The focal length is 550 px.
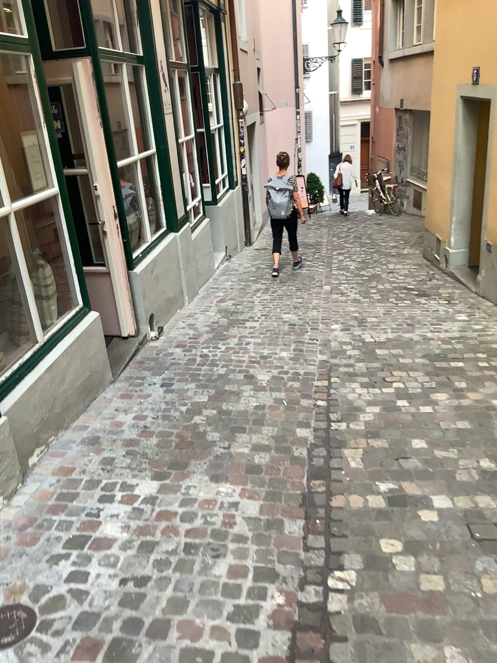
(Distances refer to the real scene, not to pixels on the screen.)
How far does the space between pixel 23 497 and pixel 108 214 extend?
2.36 metres

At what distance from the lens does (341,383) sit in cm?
367

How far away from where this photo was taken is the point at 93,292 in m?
4.41

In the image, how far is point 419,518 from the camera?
2.28 meters

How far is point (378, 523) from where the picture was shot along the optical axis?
89.3 inches

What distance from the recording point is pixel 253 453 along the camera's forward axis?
284 centimetres

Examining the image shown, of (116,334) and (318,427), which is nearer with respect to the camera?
(318,427)

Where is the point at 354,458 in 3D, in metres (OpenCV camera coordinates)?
(0.54, 0.67, 2.76)

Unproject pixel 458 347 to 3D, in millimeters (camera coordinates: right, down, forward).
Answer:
(1632, 176, 4258)

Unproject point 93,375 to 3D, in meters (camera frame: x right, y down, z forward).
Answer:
(-0.98, 0.33, 3.49)

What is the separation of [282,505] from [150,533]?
1.90ft

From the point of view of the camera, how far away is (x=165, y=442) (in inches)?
116

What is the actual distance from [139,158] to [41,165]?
5.85ft

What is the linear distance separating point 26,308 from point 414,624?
2.47m

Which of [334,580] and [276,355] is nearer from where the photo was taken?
[334,580]

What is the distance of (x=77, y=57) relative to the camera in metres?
3.59

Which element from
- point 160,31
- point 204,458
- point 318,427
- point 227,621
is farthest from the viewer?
point 160,31

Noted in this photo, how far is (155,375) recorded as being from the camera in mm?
3836

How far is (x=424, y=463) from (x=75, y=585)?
5.45 ft

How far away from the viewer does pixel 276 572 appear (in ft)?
6.61

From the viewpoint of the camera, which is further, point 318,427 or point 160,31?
point 160,31

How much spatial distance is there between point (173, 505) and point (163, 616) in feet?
2.04

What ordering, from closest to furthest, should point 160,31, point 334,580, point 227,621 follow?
1. point 227,621
2. point 334,580
3. point 160,31
